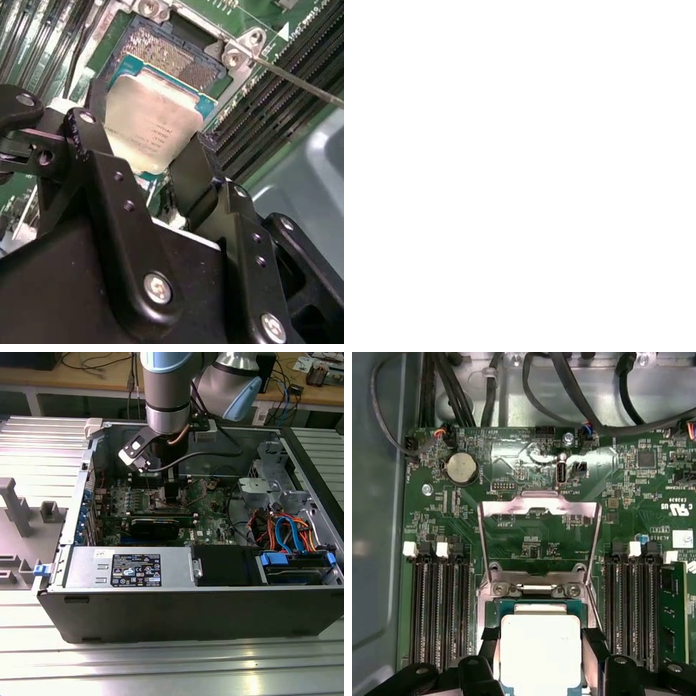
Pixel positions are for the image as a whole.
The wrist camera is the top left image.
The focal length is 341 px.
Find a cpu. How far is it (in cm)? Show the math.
Pixel: (153, 118)
Endpoints: (105, 96), (187, 142)
Size in pixels = √((187 − 105)² + (142 − 96)²) = 94 px
Actual size ≈ 4.2 cm
Depth = focal length × actual size / size in pixels = 341 × 4.2 / 94 = 15.2 cm
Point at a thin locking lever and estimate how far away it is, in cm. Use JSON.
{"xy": [319, 91], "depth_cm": 11.7}
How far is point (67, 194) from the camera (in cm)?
9.5
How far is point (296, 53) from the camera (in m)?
0.156
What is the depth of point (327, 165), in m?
0.173
